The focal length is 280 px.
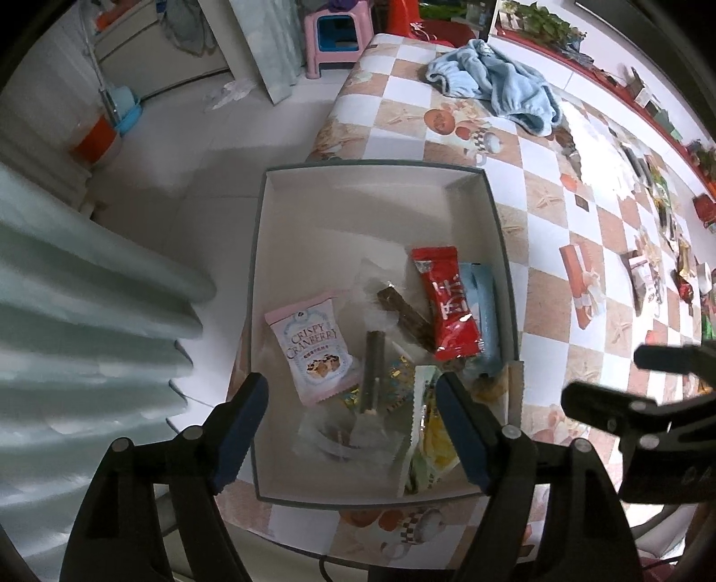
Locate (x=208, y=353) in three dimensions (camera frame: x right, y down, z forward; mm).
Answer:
(-468, 156, 809)

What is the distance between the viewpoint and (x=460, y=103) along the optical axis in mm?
277

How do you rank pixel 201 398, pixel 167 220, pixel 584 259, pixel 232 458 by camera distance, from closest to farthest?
pixel 232 458 → pixel 584 259 → pixel 201 398 → pixel 167 220

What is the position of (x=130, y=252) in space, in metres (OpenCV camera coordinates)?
(-0.506, -0.123, 0.473)

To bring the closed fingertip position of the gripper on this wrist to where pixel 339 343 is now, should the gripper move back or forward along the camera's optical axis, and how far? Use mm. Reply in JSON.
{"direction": "forward", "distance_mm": 73}

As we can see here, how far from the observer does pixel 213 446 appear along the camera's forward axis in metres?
0.067

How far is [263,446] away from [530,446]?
19.0 centimetres

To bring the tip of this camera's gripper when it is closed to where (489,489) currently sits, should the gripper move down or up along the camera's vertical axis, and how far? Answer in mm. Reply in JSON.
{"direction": "down", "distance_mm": 17}

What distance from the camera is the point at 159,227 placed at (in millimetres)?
921

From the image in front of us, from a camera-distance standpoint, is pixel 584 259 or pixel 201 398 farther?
pixel 201 398

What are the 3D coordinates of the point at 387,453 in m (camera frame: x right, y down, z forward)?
(0.027, 0.113, 0.188)

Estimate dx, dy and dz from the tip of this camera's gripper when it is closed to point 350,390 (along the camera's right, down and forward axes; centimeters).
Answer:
(0.0, 3.0, 7.3)

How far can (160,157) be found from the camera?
1014 millimetres

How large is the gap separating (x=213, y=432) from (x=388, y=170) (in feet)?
0.777

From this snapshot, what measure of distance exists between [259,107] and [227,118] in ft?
0.560

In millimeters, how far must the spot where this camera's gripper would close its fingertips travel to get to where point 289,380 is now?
95

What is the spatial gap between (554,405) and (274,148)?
1159 millimetres

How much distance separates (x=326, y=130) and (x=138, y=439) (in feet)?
2.782

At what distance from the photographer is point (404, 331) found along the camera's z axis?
0.708 ft

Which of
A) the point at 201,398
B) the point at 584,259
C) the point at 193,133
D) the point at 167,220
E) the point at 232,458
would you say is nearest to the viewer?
the point at 232,458

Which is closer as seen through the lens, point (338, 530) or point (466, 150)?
point (338, 530)

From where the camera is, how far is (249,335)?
195 millimetres

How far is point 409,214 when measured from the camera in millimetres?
239

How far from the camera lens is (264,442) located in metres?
0.191

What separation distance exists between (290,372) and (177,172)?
1265mm

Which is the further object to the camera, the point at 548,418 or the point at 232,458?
the point at 548,418

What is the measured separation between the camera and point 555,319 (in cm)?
21.6
